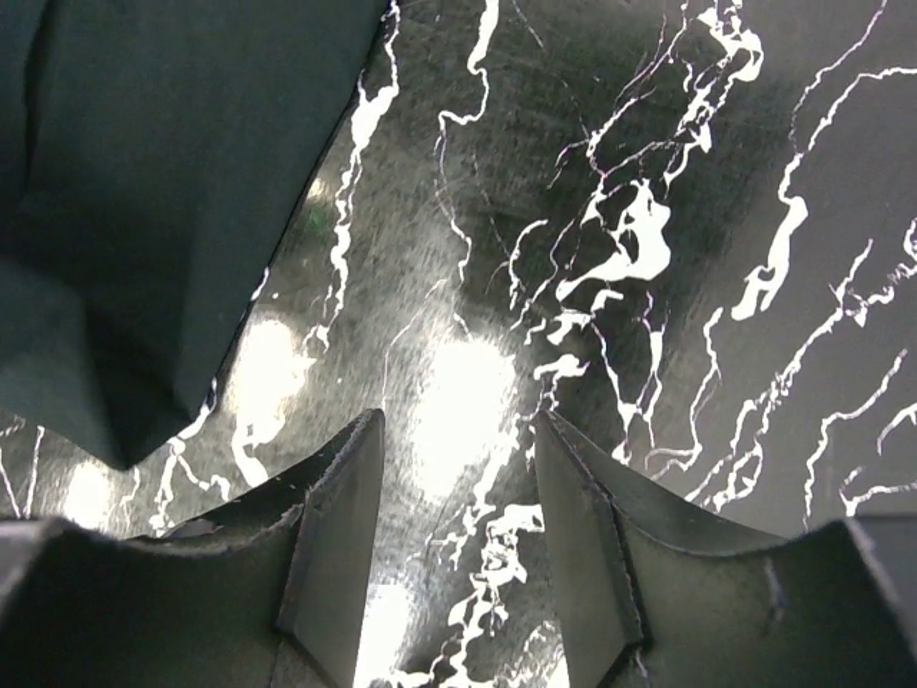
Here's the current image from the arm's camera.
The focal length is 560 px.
Operator check: the black cloth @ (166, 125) left or right of TCP?
Pretty sure it's left.

By how much should the gripper move forward to bring its tips level with the black cloth, in cm?
About 15.7 cm along the axis.

